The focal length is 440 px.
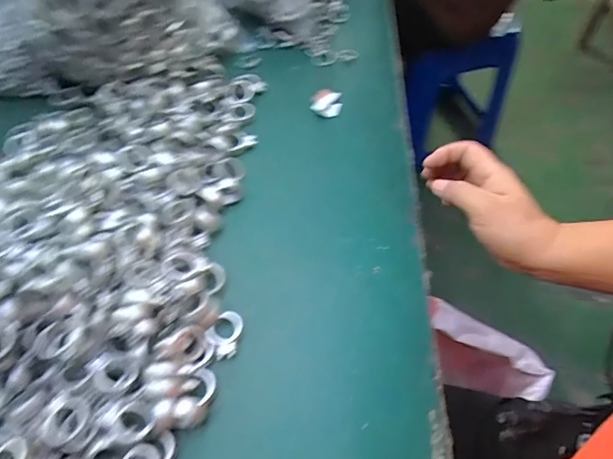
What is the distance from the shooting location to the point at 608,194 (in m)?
1.321

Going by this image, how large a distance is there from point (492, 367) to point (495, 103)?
0.783m

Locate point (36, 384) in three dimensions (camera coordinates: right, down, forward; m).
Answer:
(-0.194, 0.112, 0.320)

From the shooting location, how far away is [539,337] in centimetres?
99.4

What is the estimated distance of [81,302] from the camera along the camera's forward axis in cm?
33.5

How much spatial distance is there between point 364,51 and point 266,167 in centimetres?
20.0

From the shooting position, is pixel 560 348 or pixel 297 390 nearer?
pixel 297 390

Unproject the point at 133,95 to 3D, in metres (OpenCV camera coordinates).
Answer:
(-0.179, -0.139, 0.460)

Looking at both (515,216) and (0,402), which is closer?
(0,402)

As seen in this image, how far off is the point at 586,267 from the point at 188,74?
16.91 inches

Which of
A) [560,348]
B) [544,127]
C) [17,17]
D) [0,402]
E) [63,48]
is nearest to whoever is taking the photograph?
[0,402]

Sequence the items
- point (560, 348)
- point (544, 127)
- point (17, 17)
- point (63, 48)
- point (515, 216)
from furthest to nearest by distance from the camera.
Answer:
1. point (544, 127)
2. point (560, 348)
3. point (17, 17)
4. point (63, 48)
5. point (515, 216)

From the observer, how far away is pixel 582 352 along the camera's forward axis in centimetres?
96.8

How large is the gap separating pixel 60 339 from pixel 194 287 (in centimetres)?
10.1

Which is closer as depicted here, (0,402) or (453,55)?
(0,402)

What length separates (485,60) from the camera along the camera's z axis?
1013 millimetres

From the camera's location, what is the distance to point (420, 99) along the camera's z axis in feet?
3.734

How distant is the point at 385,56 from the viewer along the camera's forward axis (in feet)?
1.721

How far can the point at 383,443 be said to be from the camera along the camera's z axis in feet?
1.006

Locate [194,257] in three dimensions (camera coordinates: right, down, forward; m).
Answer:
(-0.091, 0.023, 0.360)

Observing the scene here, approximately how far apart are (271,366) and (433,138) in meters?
1.059

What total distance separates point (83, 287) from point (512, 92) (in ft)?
4.210

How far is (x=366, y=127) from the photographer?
18.51 inches
